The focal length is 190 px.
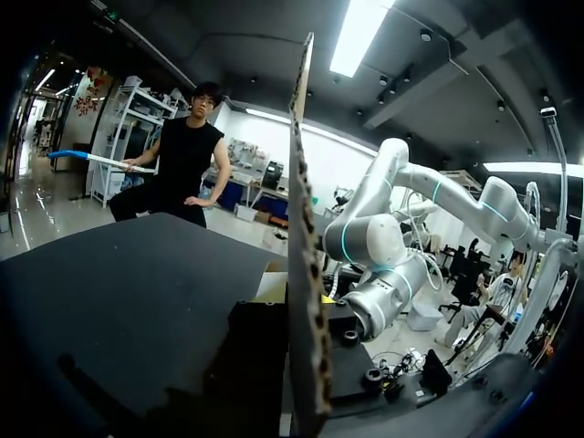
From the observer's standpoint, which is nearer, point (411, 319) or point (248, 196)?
point (411, 319)

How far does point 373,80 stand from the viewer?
8.751ft

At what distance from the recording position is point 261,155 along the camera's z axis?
4.847 meters

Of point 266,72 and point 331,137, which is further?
point 331,137

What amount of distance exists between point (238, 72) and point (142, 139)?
2.940m

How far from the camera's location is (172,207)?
110.0cm

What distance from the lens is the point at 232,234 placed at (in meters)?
3.027

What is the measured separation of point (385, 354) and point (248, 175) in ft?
14.959

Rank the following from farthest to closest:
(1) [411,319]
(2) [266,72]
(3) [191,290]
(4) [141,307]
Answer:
(2) [266,72]
(1) [411,319]
(3) [191,290]
(4) [141,307]

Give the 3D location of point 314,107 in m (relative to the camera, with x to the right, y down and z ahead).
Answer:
(0.512, -2.658, 4.256)

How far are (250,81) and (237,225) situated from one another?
3.766 m

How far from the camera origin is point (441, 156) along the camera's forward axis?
4.307 meters

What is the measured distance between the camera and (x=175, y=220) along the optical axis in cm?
65.2

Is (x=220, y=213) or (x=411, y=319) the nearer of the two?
(x=411, y=319)

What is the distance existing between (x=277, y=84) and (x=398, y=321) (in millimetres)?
5287

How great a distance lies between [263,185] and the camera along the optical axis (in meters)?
4.483

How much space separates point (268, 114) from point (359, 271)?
167.53 inches

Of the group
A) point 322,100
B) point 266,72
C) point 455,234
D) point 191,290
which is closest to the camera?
point 191,290

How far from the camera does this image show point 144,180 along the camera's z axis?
2.621 metres

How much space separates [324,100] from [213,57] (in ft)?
9.525

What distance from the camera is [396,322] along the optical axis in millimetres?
1687

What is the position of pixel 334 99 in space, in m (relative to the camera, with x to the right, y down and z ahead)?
(0.979, -2.774, 3.983)

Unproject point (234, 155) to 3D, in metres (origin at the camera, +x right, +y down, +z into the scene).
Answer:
(-1.607, -1.578, 4.863)
